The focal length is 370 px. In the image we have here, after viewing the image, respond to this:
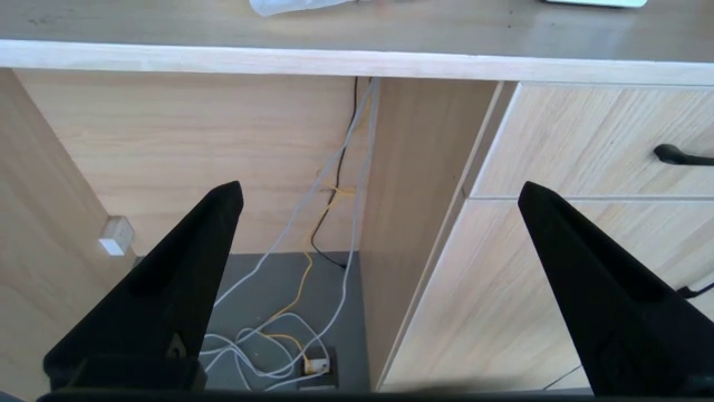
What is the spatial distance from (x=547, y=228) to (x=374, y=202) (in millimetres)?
767

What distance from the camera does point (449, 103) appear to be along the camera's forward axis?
39.1cm

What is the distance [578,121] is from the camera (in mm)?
309

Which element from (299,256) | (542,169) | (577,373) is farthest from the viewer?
(299,256)

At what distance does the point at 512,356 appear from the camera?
2.389 ft

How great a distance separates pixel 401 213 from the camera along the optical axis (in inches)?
24.31

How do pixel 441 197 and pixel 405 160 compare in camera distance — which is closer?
pixel 441 197

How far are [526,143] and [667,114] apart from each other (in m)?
0.119

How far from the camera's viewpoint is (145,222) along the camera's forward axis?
1.076 metres

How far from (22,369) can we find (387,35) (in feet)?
3.212

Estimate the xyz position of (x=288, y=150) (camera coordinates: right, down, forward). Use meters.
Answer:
(-0.166, -0.150, 0.901)

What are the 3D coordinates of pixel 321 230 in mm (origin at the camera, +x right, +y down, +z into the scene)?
(-106, 61, 1143)

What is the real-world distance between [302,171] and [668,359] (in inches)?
36.19

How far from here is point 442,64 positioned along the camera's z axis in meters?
0.261

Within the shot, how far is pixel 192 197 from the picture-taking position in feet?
3.310

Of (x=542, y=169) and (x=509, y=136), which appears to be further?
(x=542, y=169)

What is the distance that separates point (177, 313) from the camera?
0.080 meters

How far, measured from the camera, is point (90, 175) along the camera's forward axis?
928mm

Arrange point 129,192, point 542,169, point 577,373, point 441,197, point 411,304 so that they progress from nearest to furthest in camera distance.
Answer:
point 542,169, point 441,197, point 411,304, point 577,373, point 129,192

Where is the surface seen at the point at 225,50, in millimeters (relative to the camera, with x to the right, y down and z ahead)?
(-87, -107, 242)

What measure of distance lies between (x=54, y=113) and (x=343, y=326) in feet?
2.881

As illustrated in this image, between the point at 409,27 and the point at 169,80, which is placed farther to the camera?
the point at 169,80

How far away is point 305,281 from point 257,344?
0.226 metres
